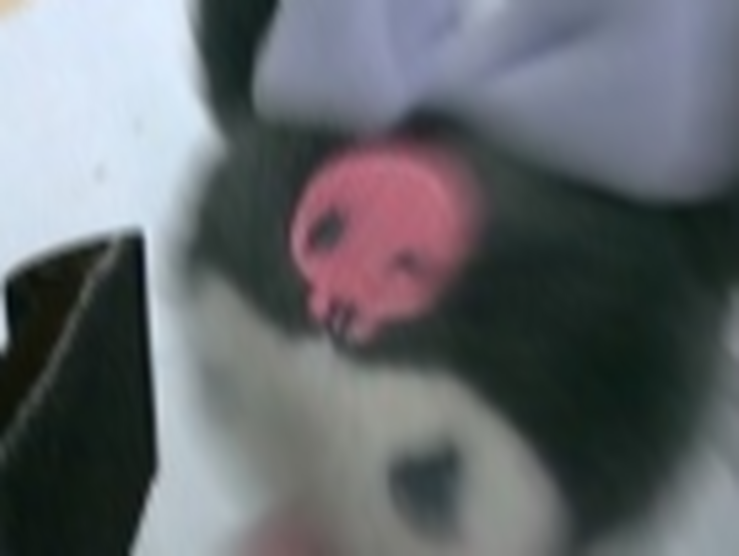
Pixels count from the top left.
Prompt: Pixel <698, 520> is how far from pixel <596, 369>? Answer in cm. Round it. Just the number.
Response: 10

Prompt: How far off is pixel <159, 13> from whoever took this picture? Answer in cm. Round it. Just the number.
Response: 33

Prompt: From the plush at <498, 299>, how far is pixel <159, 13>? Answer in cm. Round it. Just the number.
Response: 22

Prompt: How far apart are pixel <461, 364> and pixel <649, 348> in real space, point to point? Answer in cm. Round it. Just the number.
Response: 2

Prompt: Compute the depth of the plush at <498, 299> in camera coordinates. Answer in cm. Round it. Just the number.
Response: 14

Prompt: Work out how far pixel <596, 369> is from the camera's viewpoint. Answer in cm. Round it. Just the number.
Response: 13

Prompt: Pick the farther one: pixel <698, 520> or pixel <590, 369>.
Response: pixel <698, 520>

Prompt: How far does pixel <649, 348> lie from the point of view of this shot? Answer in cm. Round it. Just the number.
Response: 13

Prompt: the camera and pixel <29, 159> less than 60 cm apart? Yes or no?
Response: Yes

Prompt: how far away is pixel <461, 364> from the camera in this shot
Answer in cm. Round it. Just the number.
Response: 14

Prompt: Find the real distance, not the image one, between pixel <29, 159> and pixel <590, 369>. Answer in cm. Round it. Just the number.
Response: 21

